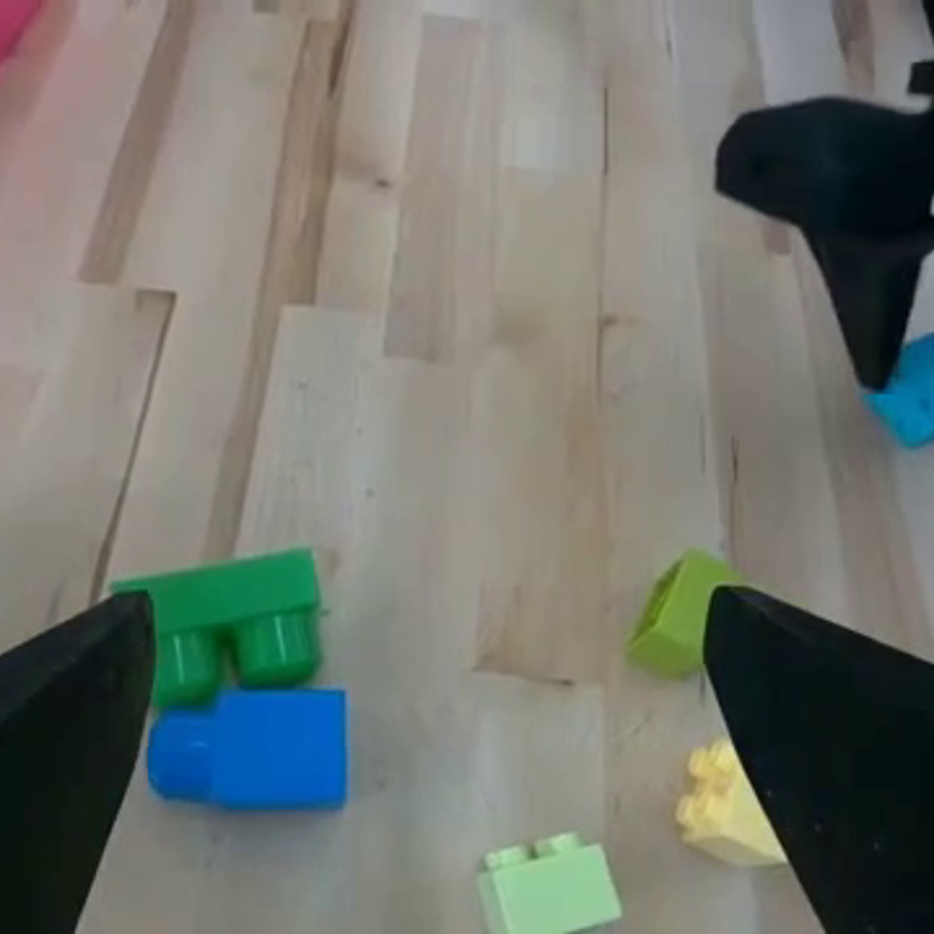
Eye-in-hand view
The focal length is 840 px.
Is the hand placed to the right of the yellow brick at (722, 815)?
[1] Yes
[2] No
[2] No
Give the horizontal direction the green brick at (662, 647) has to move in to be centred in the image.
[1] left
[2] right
[1] left
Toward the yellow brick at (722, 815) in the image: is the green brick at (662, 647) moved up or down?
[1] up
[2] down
[2] down
